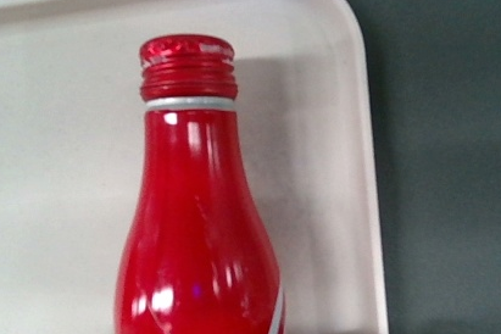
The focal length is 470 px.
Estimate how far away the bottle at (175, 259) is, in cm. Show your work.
Real size ≈ 4.5 cm
Opposite edges: (121, 262), (274, 255)
Size in the image = √((274 - 121)² + (262 - 255)²) = 153 px
Depth = focal length · real size / size in the image = 470 · 4.5 / 153 = 13.8 cm
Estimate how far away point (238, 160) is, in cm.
14.4
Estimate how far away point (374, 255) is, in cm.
16.6
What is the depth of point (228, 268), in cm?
13.1
